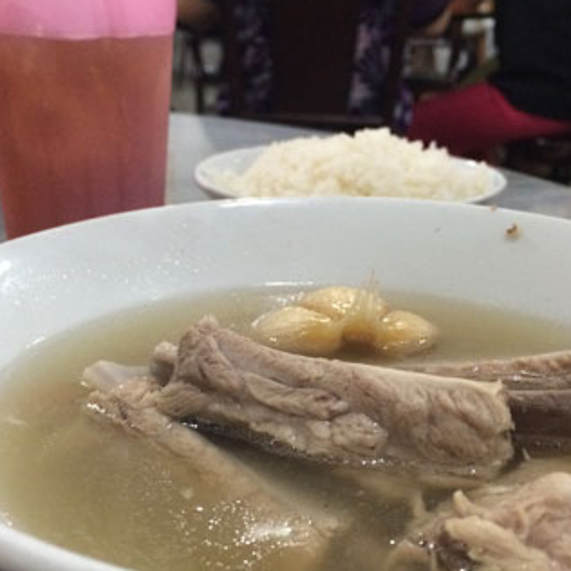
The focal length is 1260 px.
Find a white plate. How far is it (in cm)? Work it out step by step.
Position in the image: (252, 154)
Edges: (194, 172), (505, 183)
Size in pixels = √((505 - 194)² + (183 - 172)²) = 311 px
True size ≈ 16.2 cm
Distance = focal length · true size / size in pixels = 1260 · 16.2 / 311 = 65.6 cm
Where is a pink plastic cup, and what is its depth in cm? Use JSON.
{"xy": [71, 76], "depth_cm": 53.7}
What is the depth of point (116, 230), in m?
0.475
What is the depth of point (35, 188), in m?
0.556
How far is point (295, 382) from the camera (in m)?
0.417
